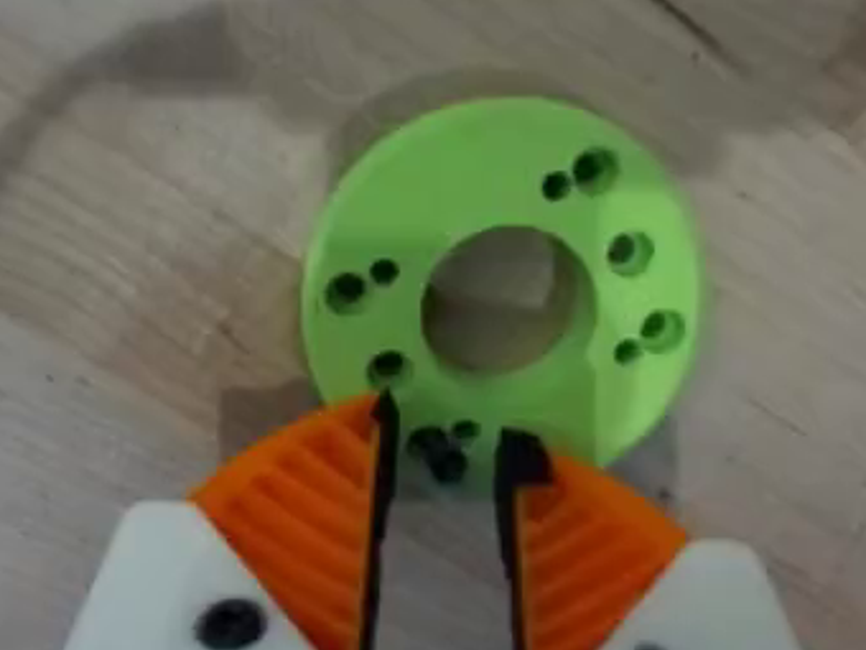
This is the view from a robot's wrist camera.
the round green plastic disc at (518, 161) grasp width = 8.4 centimeters.
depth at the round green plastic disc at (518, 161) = 19.0 centimeters.
